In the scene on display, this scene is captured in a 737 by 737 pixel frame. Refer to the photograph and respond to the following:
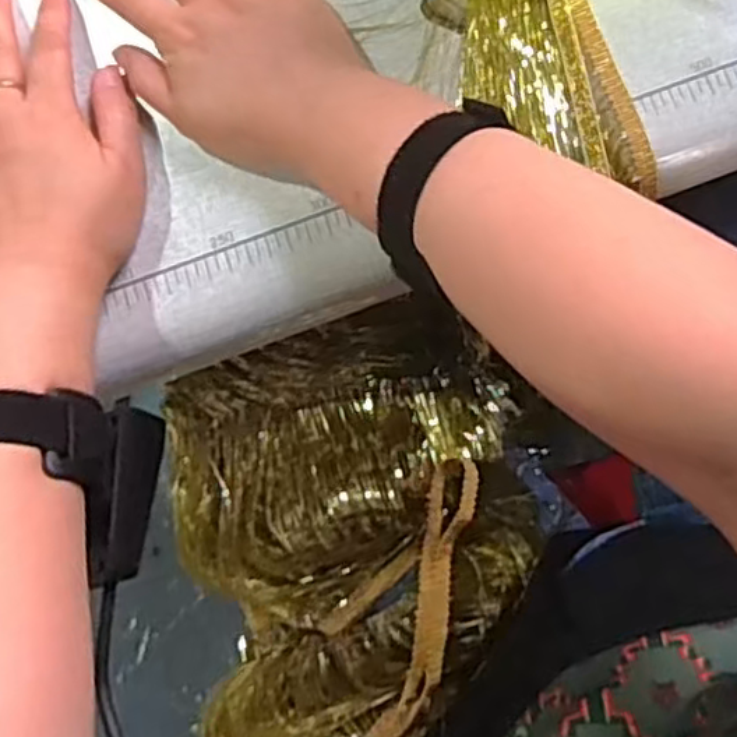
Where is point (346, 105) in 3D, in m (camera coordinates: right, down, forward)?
(-0.009, -0.109, 0.337)

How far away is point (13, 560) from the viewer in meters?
0.317

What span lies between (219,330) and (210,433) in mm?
116

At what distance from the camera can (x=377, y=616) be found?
51.3 centimetres

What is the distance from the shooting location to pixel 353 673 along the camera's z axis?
0.512m

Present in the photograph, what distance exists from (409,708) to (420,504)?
9.8cm

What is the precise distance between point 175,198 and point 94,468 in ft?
0.437

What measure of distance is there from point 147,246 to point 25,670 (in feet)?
0.630

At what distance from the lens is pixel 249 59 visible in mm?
369

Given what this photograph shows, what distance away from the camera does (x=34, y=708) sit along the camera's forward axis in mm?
303

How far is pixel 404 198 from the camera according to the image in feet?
1.040

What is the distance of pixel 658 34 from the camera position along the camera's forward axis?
39.0 cm

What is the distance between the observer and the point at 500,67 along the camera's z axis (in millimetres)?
394

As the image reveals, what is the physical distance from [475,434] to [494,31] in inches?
9.87

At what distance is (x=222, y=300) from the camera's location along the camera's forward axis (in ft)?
1.389

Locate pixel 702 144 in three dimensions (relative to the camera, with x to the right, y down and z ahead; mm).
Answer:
(167, -111, 393)

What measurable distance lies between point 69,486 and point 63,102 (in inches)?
6.94

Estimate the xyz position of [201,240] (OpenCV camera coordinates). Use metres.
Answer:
(-0.080, -0.066, 0.424)
